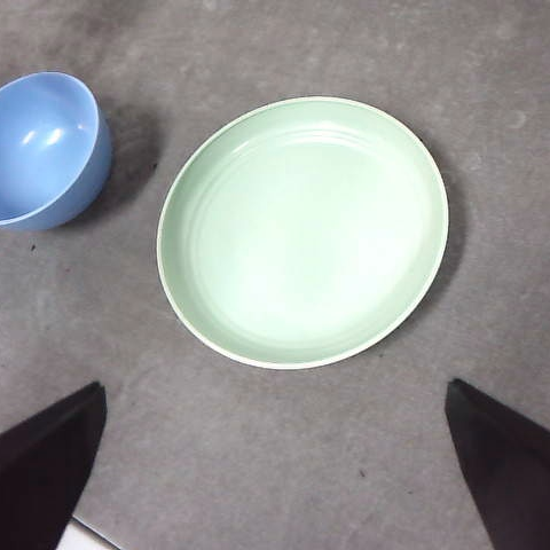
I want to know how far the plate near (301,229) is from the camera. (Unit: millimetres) around 369 mm
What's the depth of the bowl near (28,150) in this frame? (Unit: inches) around 17.8 in
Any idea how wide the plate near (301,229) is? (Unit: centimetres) around 20.0 cm
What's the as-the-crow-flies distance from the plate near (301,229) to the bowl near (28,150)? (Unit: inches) around 10.2 in
